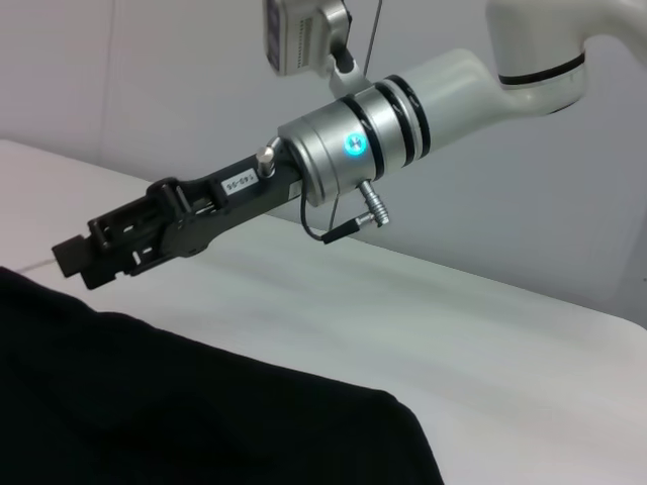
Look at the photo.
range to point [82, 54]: 0.909 m
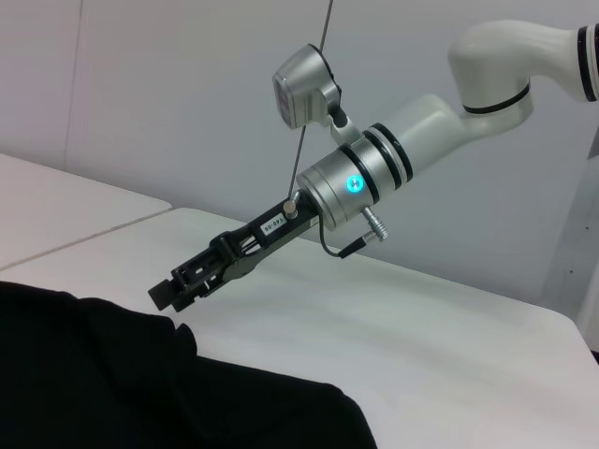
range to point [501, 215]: 0.804 m
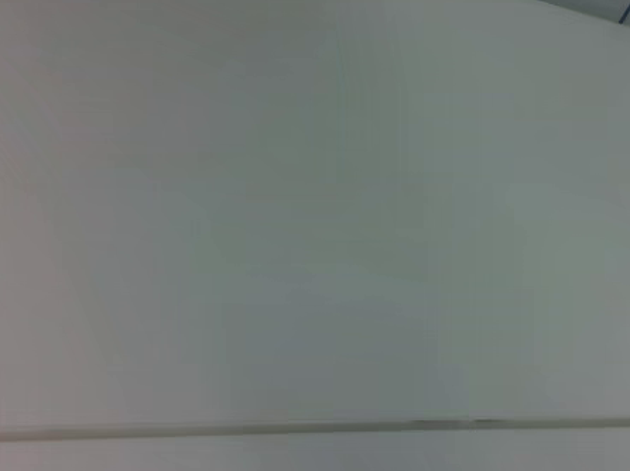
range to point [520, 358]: 0.409 m
